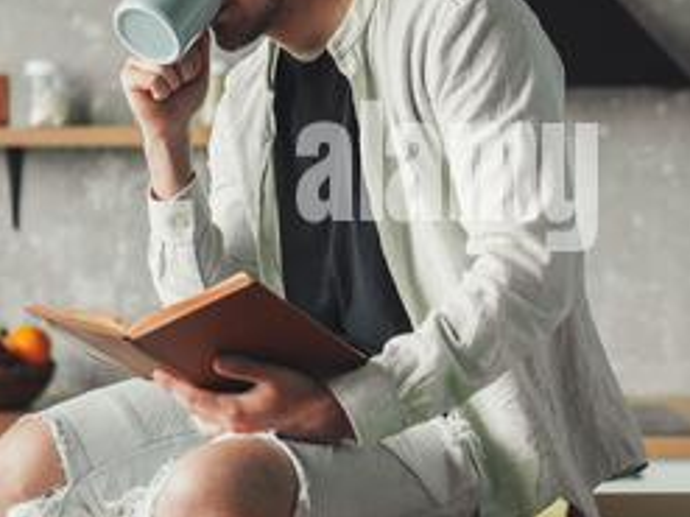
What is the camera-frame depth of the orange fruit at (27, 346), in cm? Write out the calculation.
Edges: (2, 344), (52, 344)
Real span parallel to the image plane ~ 9.2 cm
Span in the image = 52 - 2 = 50 px
Focal length ~ 1770 px
Depth = focal length * real span / span in the image = 1770 * 9.2 / 50 = 325.7 cm
